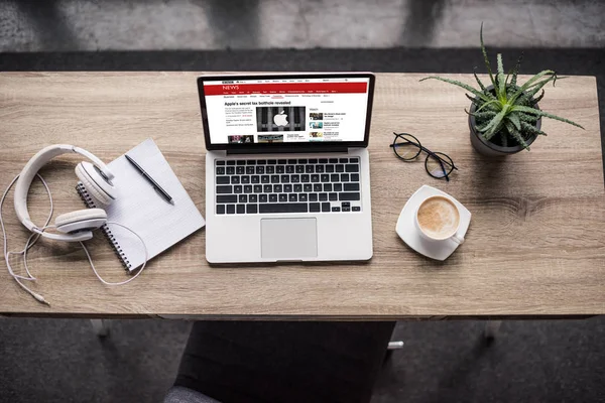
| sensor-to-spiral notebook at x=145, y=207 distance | 1.72 m |
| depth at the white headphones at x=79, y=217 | 1.64 m |
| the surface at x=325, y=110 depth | 1.66 m |
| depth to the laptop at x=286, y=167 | 1.72 m |
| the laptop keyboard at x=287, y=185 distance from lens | 1.71 m |
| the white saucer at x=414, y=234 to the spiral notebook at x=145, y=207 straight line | 0.51 m |
